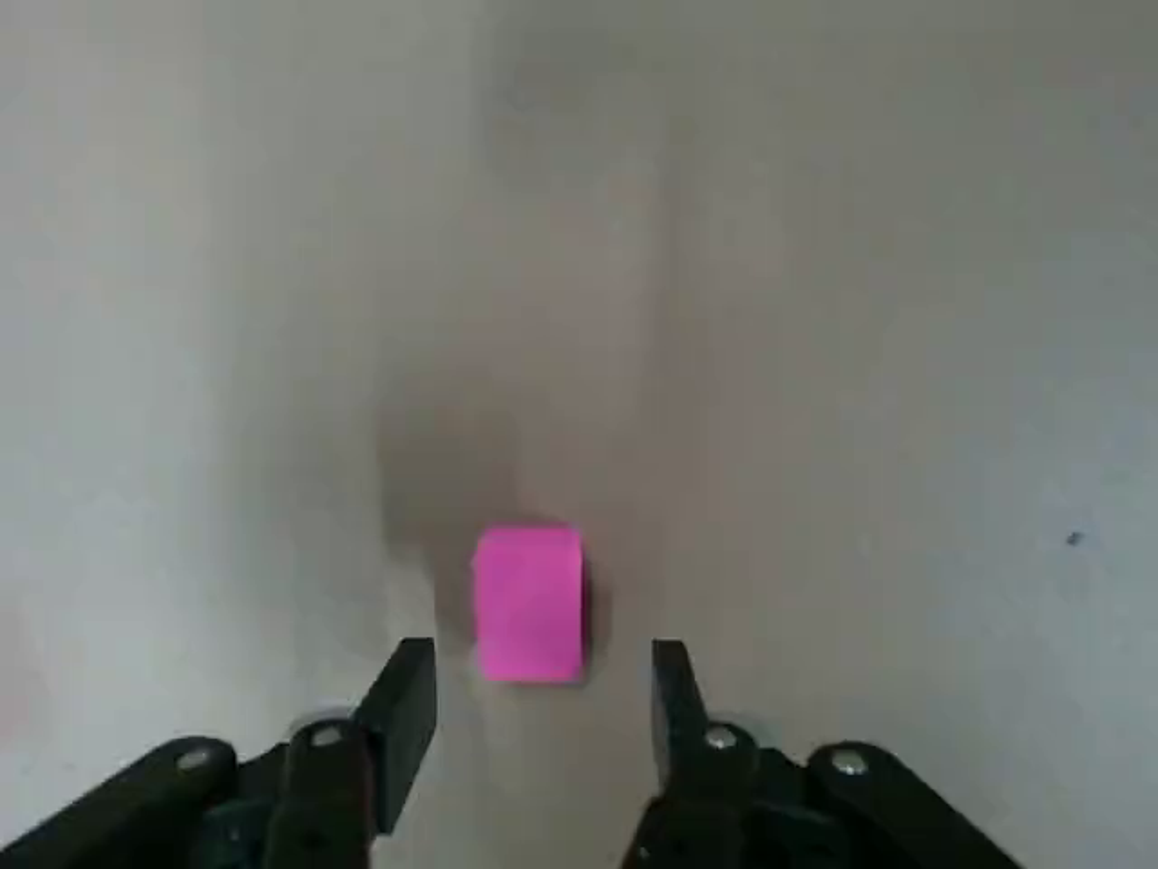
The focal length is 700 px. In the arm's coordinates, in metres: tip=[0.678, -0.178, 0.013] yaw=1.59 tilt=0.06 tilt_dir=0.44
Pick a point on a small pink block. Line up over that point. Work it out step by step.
Small pink block: at (529, 569)
Going straight down, the gripper lands at: (545, 666)
Gap right in the image ~ -0.003 m
Gap up in the image ~ 0.023 m
Image right, in the arm's axes = (cos(yaw), sin(yaw)) = (cos(1.59), sin(1.59)) = (-0.019, 1.000)
Image up, in the arm's axes = (-sin(yaw), cos(yaw)) = (-1.000, -0.019)
Move = gap right * image right + gap up * image up = -0.003 * (-0.019, 1.000) + 0.023 * (-1.000, -0.019) = (-0.023, -0.003) m
Target = tip + move = (0.678, -0.178) + (-0.023, -0.003) = (0.655, -0.181) m
Length of the move = sqrt((-0.023)**2 + (-0.003)**2) = 0.023 m
Lined up before the move (within 0.02 m)? 0.023 >= 0.02, so no
